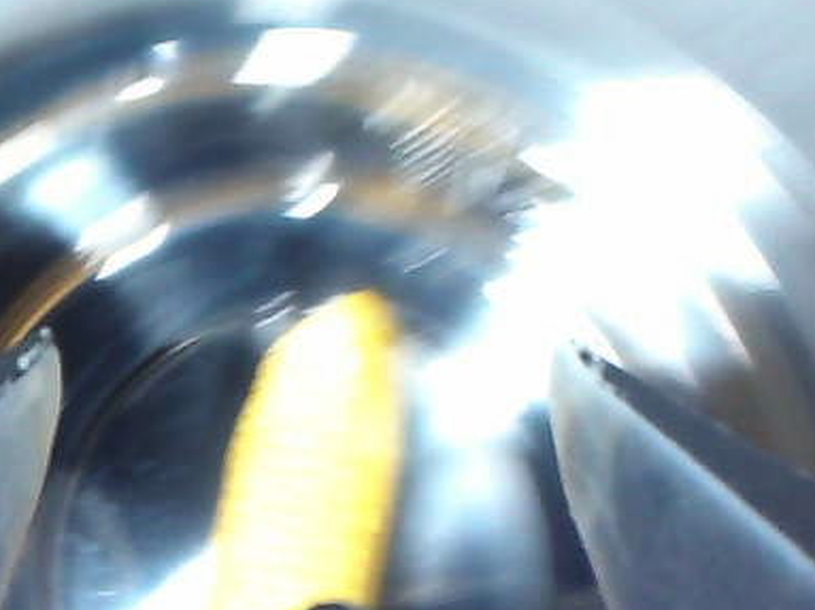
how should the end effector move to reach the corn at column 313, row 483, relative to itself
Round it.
left: 0 centimetres; down: 9 centimetres; forward: 10 centimetres
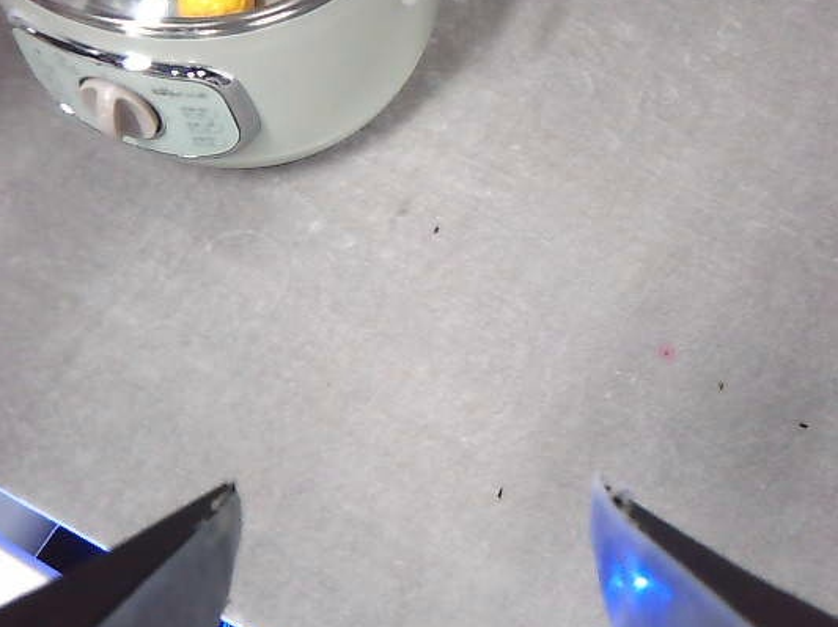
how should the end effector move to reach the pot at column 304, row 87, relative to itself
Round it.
left: 6 centimetres; up: 7 centimetres; forward: 28 centimetres
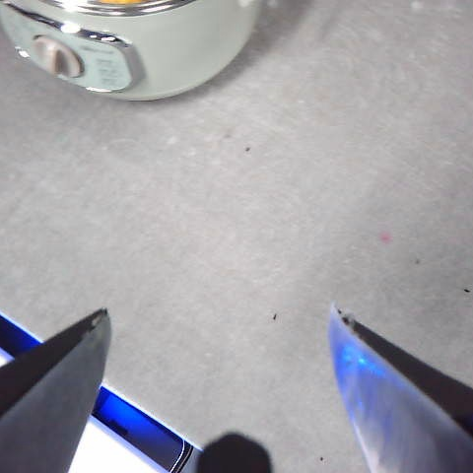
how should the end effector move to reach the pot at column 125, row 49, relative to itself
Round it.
left: 8 centimetres; up: 8 centimetres; forward: 26 centimetres
